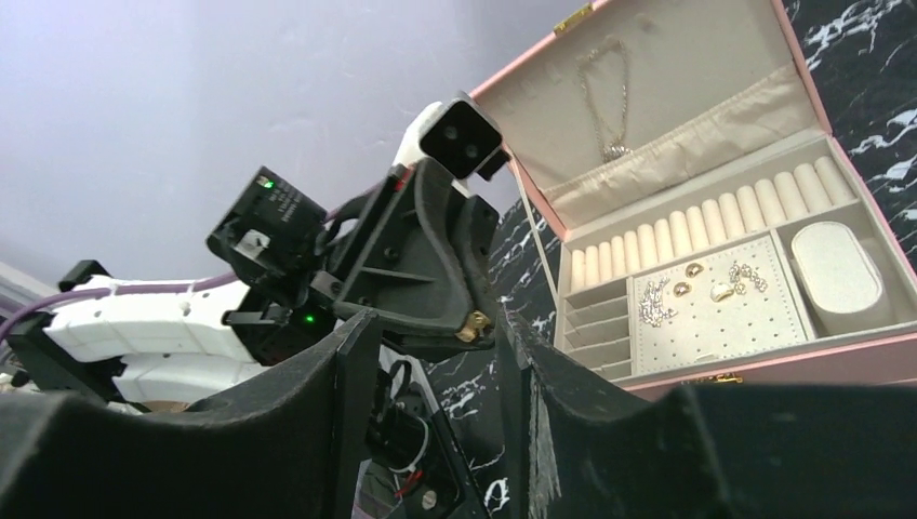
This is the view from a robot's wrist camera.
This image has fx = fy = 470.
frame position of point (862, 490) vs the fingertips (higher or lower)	lower
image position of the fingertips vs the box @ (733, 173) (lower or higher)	lower
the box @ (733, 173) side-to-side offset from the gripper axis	23.2 cm right
